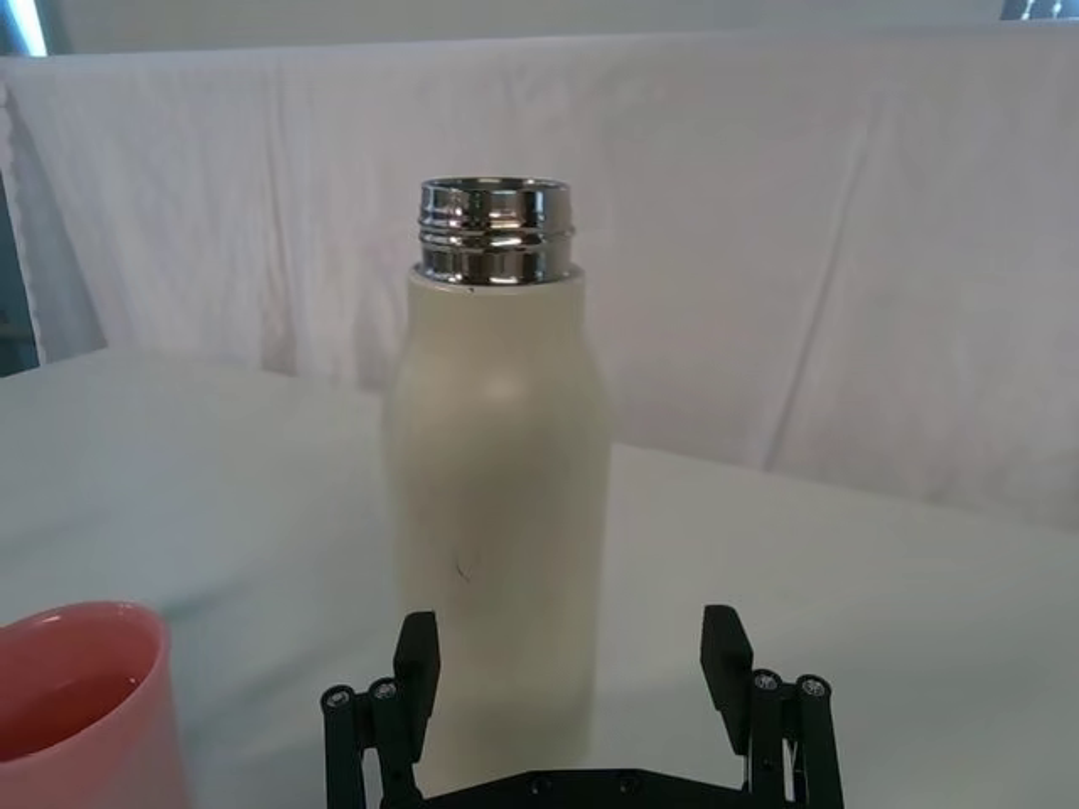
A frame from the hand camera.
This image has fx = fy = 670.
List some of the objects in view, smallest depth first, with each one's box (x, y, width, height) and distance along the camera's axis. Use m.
cream metal bottle: [384, 179, 226, 615]; 0.160 m
pink cup: [0, 602, 191, 207]; 0.229 m
white cloth: [3, 25, 1076, 503]; 0.474 m

